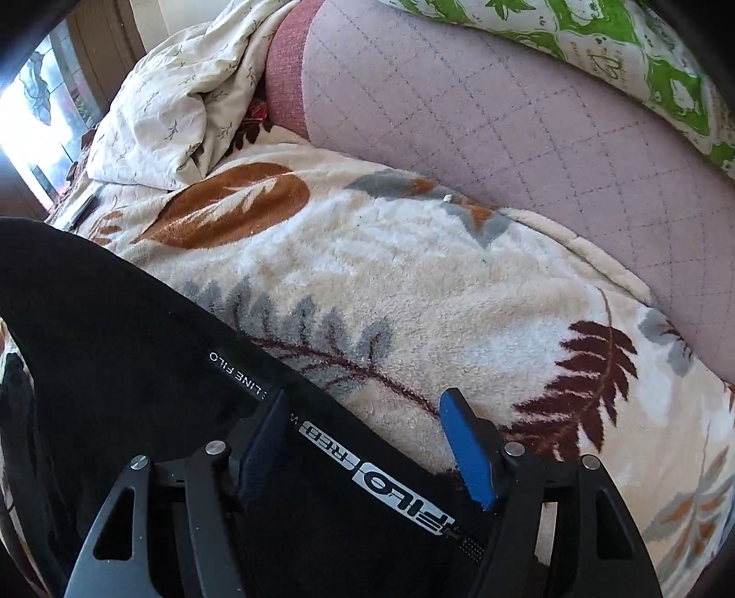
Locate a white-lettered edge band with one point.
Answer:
[399,487]

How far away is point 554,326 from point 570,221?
0.09 metres

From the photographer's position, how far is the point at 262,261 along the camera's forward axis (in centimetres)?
16.3

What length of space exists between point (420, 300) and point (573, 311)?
3.76 inches

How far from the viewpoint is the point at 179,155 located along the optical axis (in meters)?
0.20

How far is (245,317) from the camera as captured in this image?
14.8cm

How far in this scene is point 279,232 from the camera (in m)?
0.17

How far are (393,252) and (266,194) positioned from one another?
10.8 cm

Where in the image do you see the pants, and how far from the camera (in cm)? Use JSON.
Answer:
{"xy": [137, 345], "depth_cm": 12.6}

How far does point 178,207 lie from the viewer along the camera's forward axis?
200 millimetres

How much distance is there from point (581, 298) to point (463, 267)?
0.269ft

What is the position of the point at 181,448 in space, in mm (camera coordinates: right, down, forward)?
(-88, 63, 105)

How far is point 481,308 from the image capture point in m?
0.14

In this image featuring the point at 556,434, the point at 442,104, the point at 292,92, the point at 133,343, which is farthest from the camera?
the point at 292,92

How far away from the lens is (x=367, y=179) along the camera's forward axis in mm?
194

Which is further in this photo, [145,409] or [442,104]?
[442,104]

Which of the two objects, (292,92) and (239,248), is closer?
(239,248)

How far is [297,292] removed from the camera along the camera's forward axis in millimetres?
153

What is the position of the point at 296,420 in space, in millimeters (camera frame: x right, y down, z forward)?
(-28, 43, 111)
